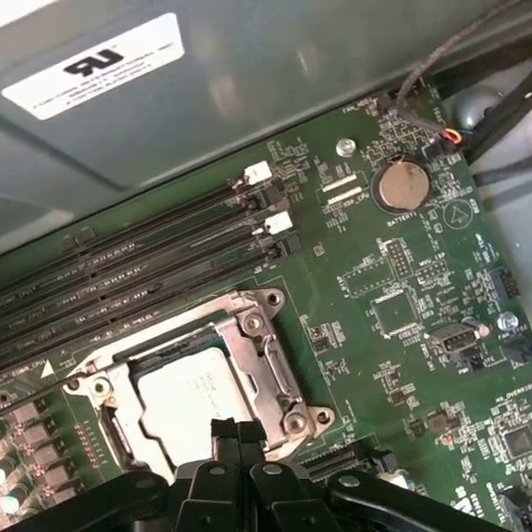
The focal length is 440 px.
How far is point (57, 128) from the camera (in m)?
0.092
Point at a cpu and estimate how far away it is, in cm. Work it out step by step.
Location: (188, 406)
Endpoints: (145, 429), (239, 388)
Span in the image = √((239 - 145)² + (429 - 388)²) = 103 px
Physical span ≈ 4.4 cm
Distance from the camera = focal length · physical span / span in the image = 440 · 4.4 / 103 = 18.8 cm
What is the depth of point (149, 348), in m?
0.190
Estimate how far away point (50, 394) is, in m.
0.195
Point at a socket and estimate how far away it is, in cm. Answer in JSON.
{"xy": [272, 354], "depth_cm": 18.4}
